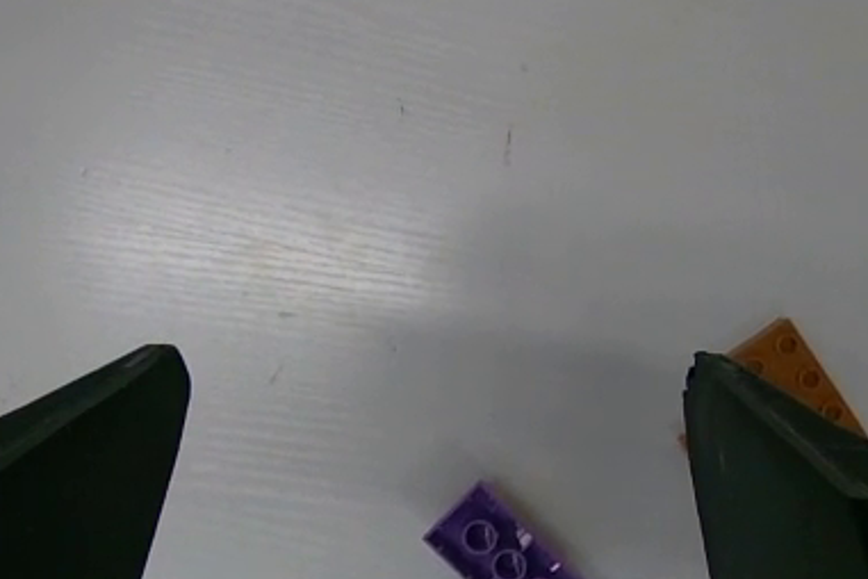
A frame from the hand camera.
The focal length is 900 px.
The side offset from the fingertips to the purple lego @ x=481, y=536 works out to 15mm to the right.
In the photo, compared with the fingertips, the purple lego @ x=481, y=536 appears lower.
